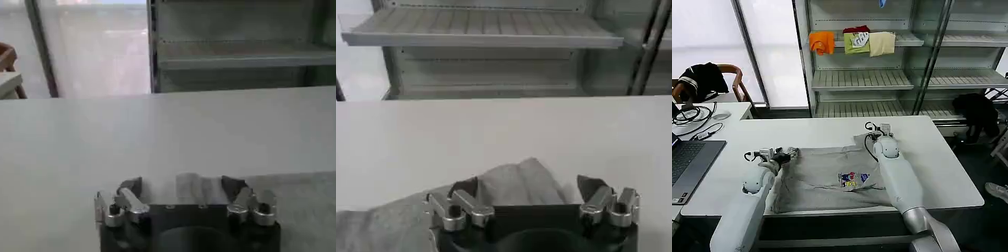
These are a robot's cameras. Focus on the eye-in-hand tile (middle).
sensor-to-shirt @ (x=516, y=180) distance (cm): 22.5
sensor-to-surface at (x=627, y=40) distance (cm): 85.2
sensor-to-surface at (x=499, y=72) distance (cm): 126.0
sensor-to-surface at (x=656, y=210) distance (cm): 19.7
